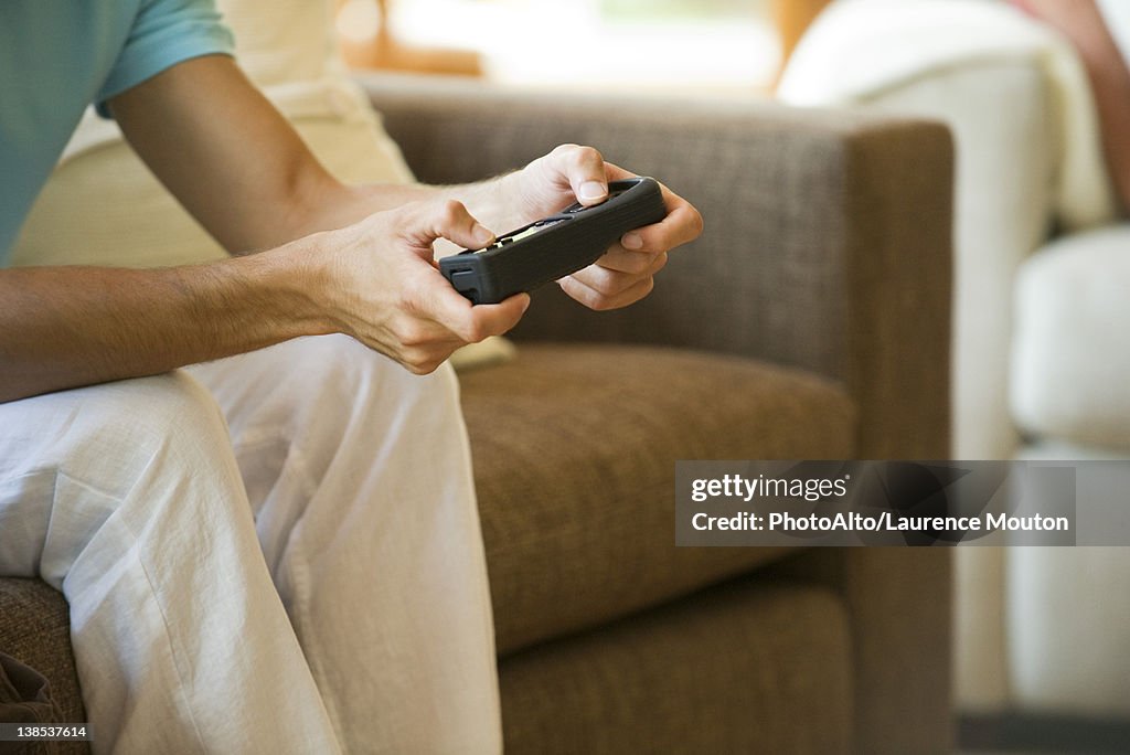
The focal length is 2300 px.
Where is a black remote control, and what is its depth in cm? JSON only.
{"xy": [553, 243], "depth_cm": 183.3}
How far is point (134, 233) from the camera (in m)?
2.526
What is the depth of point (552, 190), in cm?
199.5
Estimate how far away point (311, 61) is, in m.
2.694
